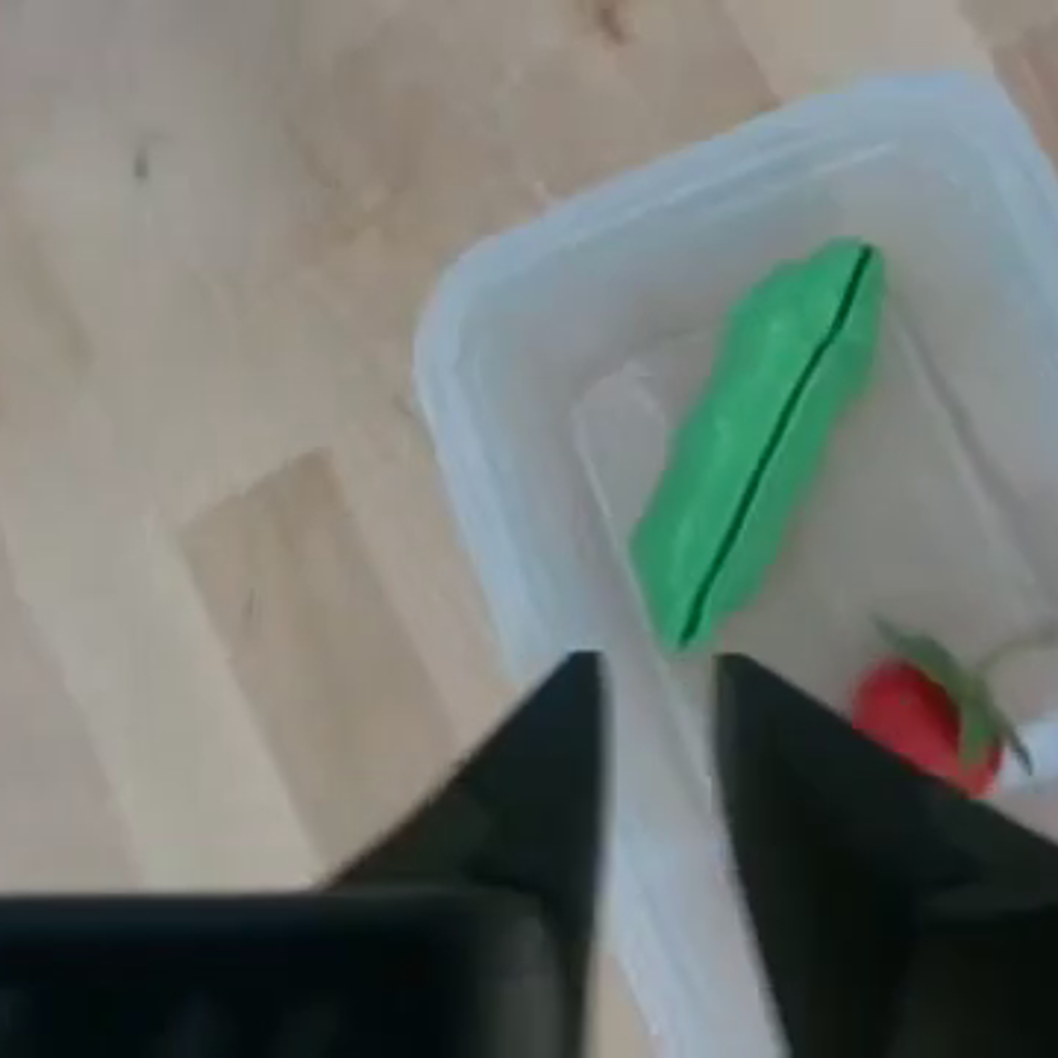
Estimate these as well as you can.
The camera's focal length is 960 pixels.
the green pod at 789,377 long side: 8.8 centimetres.
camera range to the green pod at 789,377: 19.1 centimetres.
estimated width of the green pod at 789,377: 2.8 centimetres.
